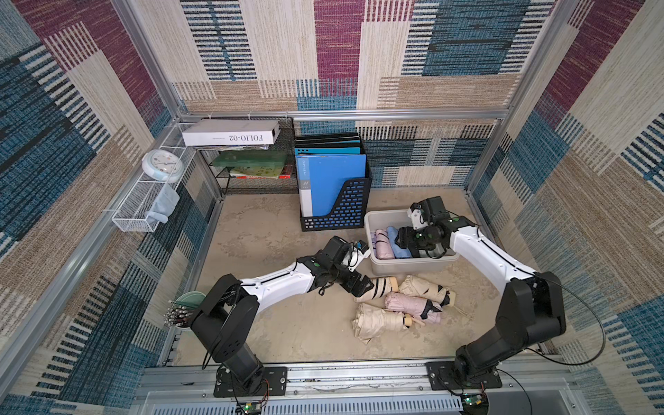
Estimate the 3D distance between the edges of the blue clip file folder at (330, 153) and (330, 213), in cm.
22.6
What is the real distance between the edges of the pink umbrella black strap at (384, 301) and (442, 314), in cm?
18.5
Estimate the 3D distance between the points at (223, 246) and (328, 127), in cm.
62.5
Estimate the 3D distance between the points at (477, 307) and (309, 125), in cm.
88.8
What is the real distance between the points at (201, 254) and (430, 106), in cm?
106.6
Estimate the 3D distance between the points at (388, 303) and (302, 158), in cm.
56.3
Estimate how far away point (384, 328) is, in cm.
80.3
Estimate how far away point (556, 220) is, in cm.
78.9
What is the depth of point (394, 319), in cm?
80.9
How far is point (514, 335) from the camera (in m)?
0.466
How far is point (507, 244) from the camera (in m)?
1.027
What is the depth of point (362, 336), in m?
0.805
